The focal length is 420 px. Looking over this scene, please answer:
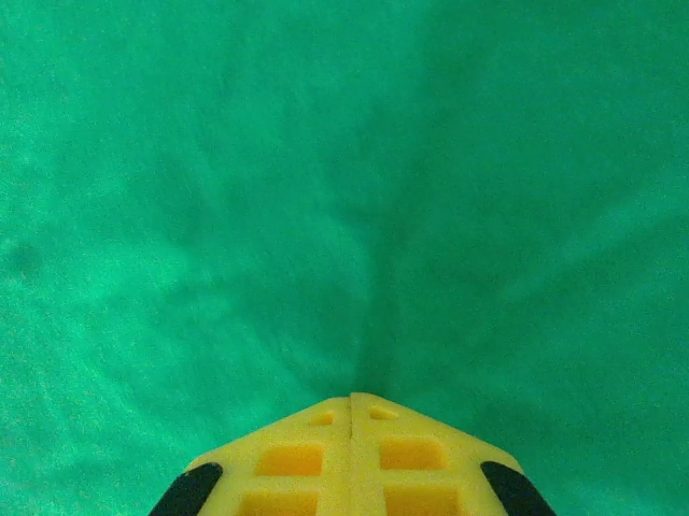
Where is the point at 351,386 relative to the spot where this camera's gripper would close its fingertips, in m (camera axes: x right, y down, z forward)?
(0.000, -0.007, 0.001)

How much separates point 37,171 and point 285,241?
0.068m

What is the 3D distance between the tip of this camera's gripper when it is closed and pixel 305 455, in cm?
2.3

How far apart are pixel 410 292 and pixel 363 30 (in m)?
0.054

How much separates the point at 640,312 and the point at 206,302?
91mm

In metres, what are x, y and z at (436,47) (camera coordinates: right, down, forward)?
(0.018, -0.041, 0.082)

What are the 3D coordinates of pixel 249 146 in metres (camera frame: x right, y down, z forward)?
(-0.021, -0.025, 0.092)

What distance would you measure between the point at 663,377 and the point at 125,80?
5.14 inches

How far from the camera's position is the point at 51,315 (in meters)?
0.109

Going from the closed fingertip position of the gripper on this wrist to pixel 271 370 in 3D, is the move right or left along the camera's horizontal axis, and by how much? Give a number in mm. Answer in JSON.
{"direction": "left", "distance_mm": 18}

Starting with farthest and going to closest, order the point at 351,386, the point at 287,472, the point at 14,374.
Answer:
the point at 14,374, the point at 351,386, the point at 287,472

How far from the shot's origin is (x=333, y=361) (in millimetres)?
94

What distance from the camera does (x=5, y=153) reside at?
0.106 m

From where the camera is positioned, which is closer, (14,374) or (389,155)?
(389,155)

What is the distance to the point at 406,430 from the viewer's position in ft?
0.243

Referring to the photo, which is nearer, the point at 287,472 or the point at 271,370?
the point at 287,472

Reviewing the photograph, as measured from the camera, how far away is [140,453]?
10.9 centimetres

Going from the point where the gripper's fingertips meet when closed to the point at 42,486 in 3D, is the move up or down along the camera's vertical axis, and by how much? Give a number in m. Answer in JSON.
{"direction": "down", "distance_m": 0.029}

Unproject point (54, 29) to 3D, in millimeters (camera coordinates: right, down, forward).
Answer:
(-69, -54, 99)

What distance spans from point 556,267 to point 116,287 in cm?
10.1

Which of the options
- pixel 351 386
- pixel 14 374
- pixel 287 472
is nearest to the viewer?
pixel 287 472

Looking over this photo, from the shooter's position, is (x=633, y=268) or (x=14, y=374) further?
(x=14, y=374)

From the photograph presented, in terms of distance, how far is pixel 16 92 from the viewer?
0.337 ft

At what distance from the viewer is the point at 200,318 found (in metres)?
0.100

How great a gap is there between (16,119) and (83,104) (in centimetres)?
2.0

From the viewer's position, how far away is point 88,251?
10.4cm

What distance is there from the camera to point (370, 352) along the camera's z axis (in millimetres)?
92
